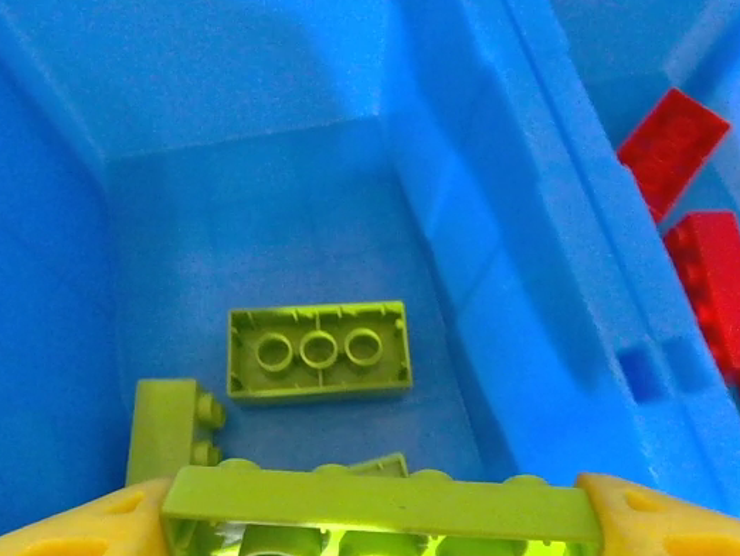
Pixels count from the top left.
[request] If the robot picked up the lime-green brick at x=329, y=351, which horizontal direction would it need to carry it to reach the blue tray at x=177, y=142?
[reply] Left
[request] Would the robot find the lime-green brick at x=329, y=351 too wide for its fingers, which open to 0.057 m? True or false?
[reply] False
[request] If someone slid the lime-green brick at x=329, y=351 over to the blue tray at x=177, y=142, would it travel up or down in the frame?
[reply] Up
